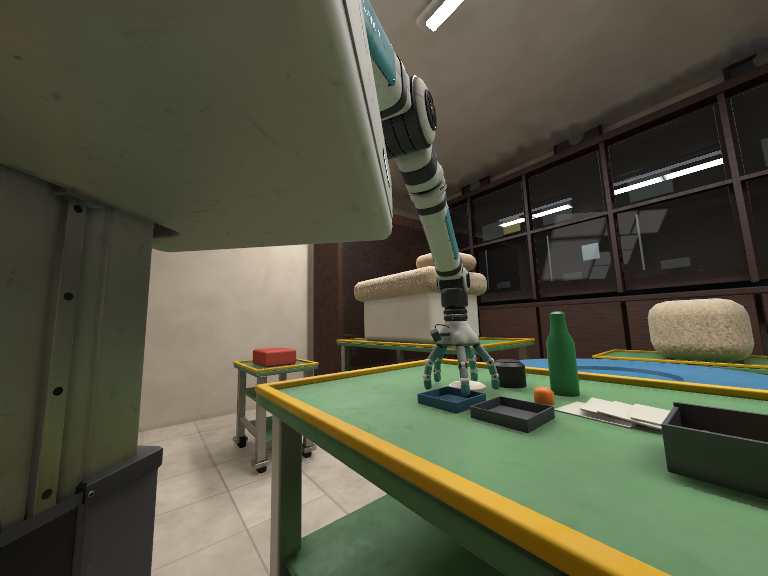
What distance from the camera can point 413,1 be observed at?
2238mm

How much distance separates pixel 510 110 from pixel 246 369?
3.963 m

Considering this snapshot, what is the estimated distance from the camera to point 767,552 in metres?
0.205

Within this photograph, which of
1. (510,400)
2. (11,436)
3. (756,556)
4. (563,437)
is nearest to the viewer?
(11,436)

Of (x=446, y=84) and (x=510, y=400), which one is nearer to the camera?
(x=510, y=400)

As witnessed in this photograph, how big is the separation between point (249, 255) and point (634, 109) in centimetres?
510.6

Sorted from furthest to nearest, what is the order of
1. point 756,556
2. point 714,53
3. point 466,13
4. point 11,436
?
point 714,53, point 466,13, point 756,556, point 11,436

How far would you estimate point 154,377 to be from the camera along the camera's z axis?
3022mm

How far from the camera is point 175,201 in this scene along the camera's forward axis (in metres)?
0.207

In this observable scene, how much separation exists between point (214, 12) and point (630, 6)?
3.738 metres

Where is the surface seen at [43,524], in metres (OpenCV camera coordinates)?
(-0.203, 0.141, 0.172)

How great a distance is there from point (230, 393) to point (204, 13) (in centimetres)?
403.6

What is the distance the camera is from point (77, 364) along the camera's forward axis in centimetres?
19.7

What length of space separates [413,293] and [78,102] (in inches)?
83.34

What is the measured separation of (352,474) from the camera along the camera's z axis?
1.963 meters

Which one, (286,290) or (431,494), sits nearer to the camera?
(431,494)

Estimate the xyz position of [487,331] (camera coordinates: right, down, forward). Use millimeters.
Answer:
(1599, 672, 4437)

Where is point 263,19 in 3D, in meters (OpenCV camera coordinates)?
(-0.036, -0.081, 0.086)

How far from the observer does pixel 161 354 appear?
10.104 ft

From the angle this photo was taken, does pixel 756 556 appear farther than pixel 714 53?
No

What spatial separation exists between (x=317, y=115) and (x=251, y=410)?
13.408ft

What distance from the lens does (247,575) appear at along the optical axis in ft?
3.901

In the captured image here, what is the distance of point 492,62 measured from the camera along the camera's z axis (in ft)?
9.149
